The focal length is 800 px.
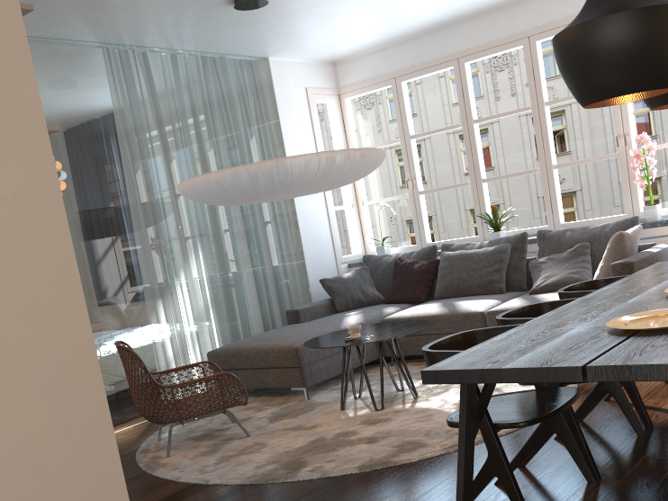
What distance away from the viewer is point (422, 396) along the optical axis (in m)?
5.08

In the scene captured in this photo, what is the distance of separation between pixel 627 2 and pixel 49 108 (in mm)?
4311

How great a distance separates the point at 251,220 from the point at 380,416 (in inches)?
110

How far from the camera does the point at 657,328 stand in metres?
2.50

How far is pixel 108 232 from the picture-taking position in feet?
19.3

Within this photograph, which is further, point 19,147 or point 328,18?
point 328,18

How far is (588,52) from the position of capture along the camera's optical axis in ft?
7.95

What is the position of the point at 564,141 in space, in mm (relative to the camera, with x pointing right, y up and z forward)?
(17639, 8285, 61813)

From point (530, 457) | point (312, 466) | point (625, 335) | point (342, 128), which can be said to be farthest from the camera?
point (342, 128)

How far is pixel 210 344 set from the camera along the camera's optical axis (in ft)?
21.3

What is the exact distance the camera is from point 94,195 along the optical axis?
230 inches

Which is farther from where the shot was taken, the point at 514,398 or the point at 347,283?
the point at 347,283

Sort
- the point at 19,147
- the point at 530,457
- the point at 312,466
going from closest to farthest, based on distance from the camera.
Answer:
the point at 19,147 < the point at 530,457 < the point at 312,466

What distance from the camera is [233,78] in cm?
708

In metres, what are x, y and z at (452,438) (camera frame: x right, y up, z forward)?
(0.61, -0.97, 4.02)

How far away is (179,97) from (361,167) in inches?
79.3

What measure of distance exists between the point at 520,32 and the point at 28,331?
260 inches

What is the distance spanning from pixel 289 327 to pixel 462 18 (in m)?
3.14

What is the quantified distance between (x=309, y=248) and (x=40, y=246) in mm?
6642

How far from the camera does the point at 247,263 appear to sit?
6.92 meters

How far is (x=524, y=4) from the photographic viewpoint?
6886 millimetres

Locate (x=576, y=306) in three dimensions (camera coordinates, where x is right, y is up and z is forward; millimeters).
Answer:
(1019, -233, 3312)

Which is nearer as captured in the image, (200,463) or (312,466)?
(312,466)
